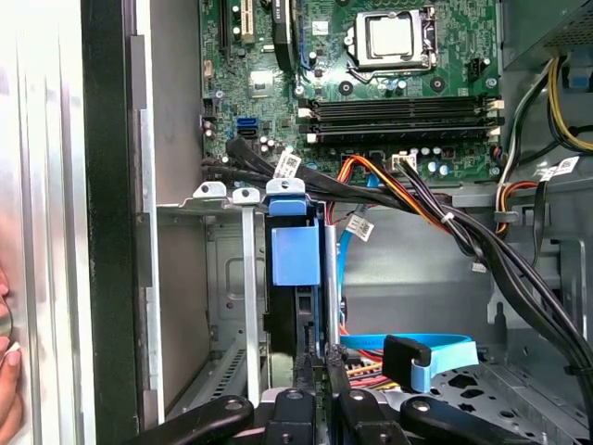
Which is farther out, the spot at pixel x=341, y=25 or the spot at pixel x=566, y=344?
the spot at pixel x=341, y=25

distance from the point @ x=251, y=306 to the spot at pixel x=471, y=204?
8.7 inches

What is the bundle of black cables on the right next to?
the metal wall of the case

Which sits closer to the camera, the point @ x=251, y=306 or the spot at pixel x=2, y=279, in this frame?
the point @ x=251, y=306

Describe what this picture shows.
A black gripper reaches into an open metal computer case with a green circuit board, bundled cables and a blue-tabbed part held between metal rails.

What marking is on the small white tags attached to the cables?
small printed black codes

